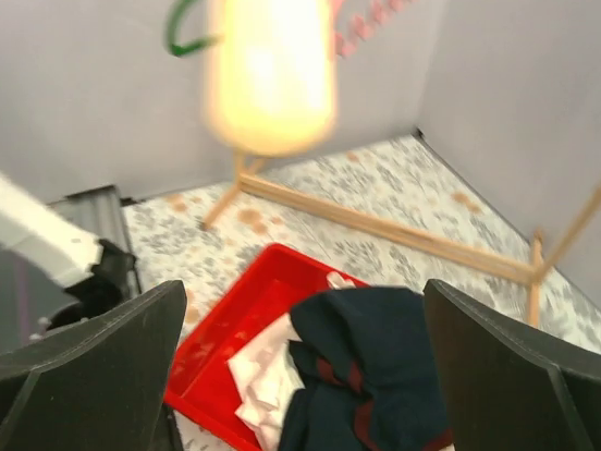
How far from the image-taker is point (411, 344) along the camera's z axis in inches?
20.62

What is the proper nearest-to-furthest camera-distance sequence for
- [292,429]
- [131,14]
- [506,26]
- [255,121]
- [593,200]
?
[255,121], [292,429], [593,200], [131,14], [506,26]

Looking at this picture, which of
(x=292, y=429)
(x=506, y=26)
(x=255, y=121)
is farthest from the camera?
(x=506, y=26)

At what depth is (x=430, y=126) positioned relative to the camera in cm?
105.2

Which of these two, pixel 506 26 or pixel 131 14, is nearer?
pixel 131 14

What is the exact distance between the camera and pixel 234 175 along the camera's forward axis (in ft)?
2.867

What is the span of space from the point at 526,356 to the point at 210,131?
2.864ft

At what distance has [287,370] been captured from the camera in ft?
1.814

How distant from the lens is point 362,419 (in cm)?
47.9

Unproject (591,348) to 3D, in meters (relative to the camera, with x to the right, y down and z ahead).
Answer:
(0.471, 0.198, 0.672)

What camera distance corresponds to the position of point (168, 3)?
70.1cm

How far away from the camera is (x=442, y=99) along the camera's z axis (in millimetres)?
993

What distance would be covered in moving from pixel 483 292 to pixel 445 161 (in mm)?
390

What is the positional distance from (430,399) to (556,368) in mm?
465

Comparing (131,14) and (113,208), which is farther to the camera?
(113,208)

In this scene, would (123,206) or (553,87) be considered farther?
(123,206)

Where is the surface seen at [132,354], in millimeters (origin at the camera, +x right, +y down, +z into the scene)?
(-41, 31, 104)

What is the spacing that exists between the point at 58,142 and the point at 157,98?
0.195 meters

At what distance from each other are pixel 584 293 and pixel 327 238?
47.4cm

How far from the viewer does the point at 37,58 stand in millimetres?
680

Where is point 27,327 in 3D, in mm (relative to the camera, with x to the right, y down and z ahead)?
(-425, 159, 664)

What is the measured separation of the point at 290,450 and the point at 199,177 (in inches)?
25.60

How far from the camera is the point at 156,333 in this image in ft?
0.392
